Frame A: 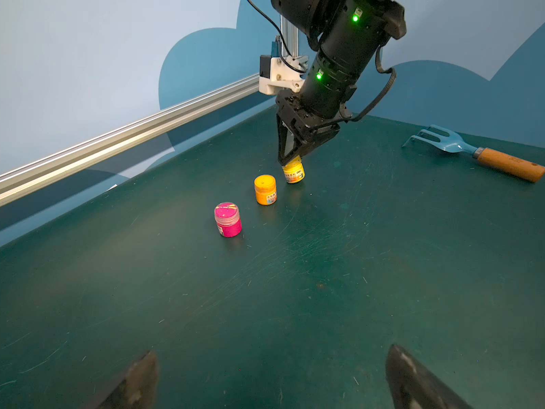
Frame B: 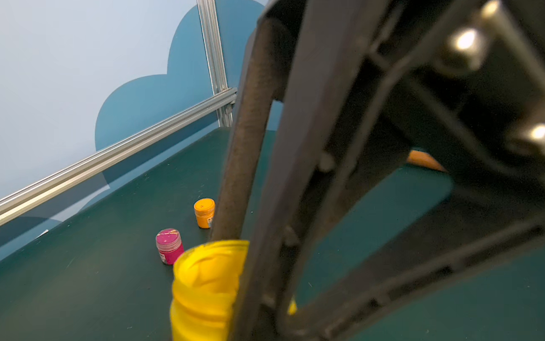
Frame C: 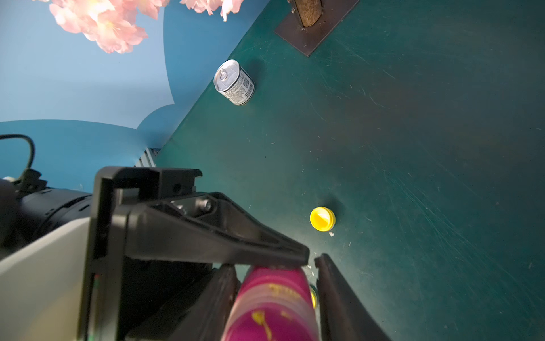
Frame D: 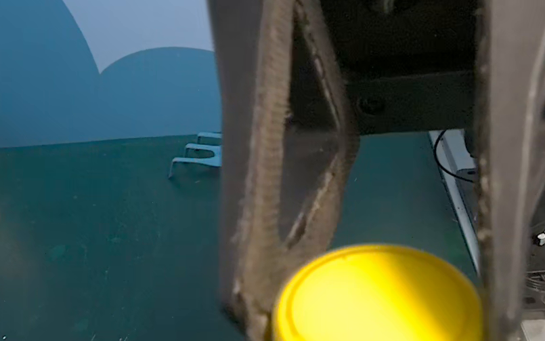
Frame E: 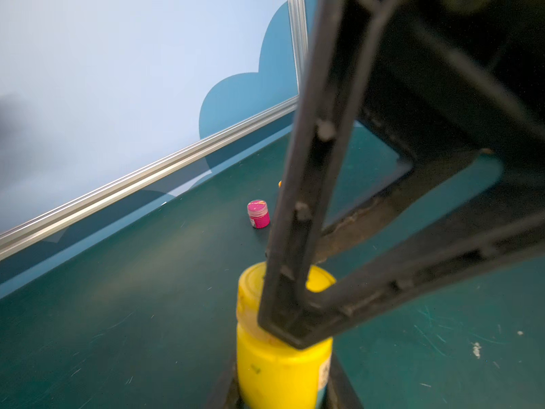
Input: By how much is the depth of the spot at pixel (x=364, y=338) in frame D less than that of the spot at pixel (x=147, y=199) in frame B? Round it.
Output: 17 inches.
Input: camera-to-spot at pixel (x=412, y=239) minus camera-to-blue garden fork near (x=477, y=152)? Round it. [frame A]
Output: -4 inches.
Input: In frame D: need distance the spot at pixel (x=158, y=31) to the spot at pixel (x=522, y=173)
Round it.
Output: 24 inches.
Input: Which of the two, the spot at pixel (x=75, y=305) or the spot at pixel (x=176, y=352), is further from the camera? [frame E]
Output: The spot at pixel (x=75, y=305).
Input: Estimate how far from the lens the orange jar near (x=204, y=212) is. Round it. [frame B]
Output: 16 inches.
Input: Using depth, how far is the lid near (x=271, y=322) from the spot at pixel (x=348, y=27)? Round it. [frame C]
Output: 18 inches.
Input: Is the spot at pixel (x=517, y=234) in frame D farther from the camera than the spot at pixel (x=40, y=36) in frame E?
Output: No.
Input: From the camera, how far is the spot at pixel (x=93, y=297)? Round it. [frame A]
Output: 10 inches.
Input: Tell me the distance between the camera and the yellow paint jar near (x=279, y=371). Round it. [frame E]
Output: 2 inches.
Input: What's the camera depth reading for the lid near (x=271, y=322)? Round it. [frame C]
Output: 3 inches.
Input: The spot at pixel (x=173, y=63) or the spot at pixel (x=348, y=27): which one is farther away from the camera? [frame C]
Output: The spot at pixel (x=173, y=63).
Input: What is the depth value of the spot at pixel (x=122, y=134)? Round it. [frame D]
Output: 28 inches.
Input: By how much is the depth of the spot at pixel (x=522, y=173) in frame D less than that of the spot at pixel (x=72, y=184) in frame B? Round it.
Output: 16 inches.
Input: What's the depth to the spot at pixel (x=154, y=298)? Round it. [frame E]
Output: 12 inches.
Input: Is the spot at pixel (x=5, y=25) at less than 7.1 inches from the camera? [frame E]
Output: No.
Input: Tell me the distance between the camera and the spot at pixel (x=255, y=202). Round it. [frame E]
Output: 15 inches.
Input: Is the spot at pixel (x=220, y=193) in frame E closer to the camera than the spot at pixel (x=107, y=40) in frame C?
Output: No.
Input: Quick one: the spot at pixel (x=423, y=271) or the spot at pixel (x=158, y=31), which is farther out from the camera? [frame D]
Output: The spot at pixel (x=158, y=31).
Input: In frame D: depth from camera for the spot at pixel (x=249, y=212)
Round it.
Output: 3 inches.
